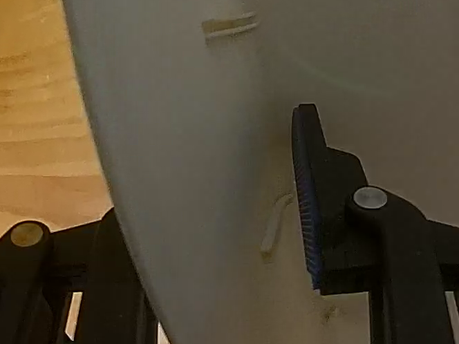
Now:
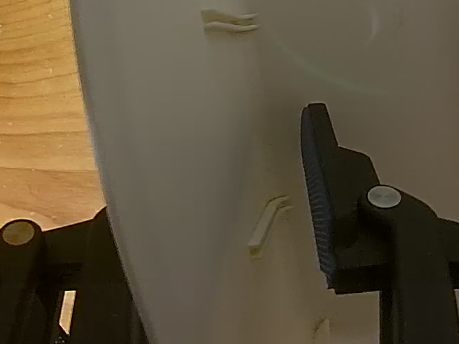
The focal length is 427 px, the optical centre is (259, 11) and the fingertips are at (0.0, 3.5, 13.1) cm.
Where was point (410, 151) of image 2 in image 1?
[416, 148]
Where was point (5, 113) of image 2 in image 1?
[4, 121]
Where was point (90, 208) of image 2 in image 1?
[97, 210]
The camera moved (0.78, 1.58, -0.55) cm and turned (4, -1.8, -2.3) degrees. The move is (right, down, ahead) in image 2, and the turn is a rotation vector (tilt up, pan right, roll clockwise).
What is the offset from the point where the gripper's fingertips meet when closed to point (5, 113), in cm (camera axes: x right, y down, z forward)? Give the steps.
Same point in image 1: (4, 121)
Lens distortion: significant, but it mostly cancels in the depth
Without the rotation = (4, 121) rotated by (-4, 1.8, 2.3) degrees = (12, 141)
Shift in y = 141 - 113 = 28 px
Pixels from centre = 141 - 11 = 130 px
Depth = (focal length * move down - pixels from centre * move ahead) / shift = (427 * 1.58 - 130 * (-0.55)) / 28 = (674.66 - (-71.5)) / 28 = 746.16 / 28 = 26.6 cm
Right of the camera: about -18.6 cm
Down from the camera: about 7.5 cm
From the fingertips = (right, down, depth) - fingertips = (-18.6, 7.5, 26.6) - (0.0, 3.5, 13.1) = (-18.6, 4.0, 13.5) cm
Between the fingers? no
